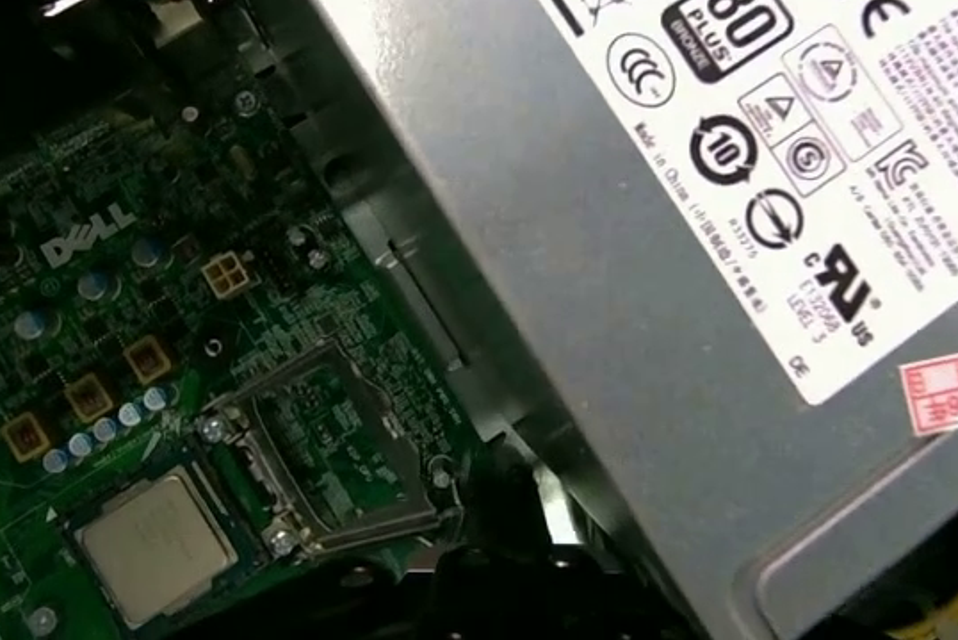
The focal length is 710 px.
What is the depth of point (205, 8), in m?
0.18
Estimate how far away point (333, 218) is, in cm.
20.4
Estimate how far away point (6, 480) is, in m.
0.19
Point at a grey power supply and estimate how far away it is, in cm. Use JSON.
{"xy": [693, 145], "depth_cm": 6.8}
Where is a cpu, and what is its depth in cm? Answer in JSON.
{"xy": [161, 546], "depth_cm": 18.6}
